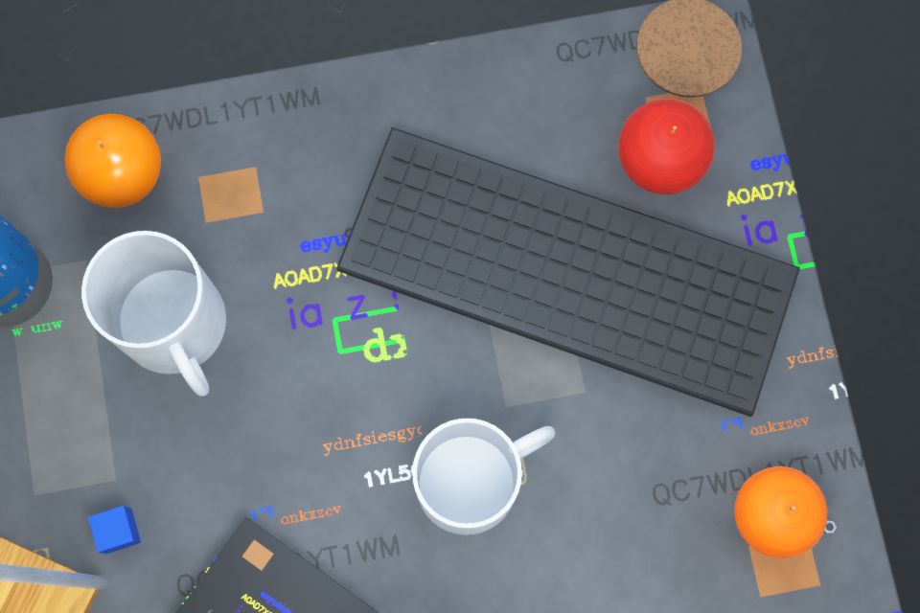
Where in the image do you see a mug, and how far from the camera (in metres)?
[154, 304], 1.161 metres

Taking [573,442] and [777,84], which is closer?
[573,442]

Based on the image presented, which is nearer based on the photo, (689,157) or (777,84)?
(689,157)

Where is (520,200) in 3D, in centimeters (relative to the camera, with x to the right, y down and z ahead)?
(5.0, -8.8, 117.1)

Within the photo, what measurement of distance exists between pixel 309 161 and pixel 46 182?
0.725 ft

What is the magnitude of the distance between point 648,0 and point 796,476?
107.5cm

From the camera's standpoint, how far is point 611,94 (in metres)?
1.206

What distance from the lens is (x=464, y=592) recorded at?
1116mm

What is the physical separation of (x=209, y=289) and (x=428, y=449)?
210 mm

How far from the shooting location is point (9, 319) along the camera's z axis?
1139 millimetres

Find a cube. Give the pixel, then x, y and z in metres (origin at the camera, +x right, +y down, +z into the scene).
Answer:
[114, 530], at (-0.268, 0.174, 1.097)

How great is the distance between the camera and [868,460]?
185.9 cm

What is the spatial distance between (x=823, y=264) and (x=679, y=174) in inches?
33.43

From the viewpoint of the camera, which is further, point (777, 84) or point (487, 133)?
point (777, 84)

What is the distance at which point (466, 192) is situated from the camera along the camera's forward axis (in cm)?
116.9

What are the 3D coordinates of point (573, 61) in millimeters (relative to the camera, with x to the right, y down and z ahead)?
(97, -210, 1213)

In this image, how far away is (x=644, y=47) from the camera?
1.211 meters

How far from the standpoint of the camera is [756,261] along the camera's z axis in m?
1.160

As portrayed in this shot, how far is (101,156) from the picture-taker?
1120mm
